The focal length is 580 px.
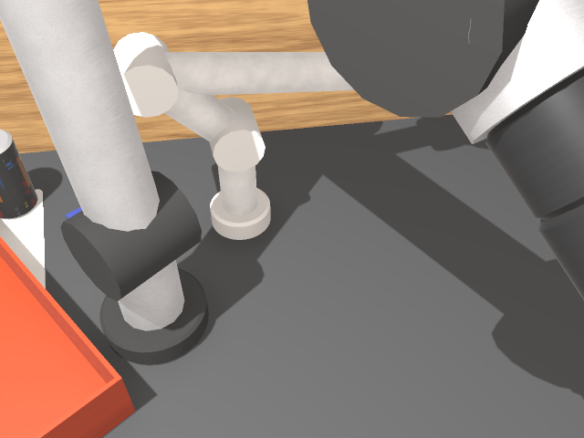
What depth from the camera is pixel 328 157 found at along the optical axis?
977 mm

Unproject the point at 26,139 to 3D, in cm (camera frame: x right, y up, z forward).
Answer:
(-52.7, 15.8, 117.5)

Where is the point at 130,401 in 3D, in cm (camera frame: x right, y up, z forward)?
(-17.8, -20.0, 64.7)

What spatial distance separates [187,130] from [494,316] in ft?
2.416

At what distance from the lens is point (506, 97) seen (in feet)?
0.760

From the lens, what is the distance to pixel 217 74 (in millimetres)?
681

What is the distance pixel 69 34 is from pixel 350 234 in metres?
0.503

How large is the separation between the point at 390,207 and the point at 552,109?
2.195 ft

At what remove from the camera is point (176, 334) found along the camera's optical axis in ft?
2.283

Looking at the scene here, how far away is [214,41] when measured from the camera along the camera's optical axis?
108.6 cm

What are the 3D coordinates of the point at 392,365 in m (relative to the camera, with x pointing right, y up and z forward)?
(0.122, -0.178, 0.706)

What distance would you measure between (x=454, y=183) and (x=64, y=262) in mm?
599

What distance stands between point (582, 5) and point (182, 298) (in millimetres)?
581

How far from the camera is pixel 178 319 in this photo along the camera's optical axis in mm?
710

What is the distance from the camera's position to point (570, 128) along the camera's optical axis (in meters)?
0.226

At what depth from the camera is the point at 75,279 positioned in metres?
0.797

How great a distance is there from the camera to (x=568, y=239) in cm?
23.9
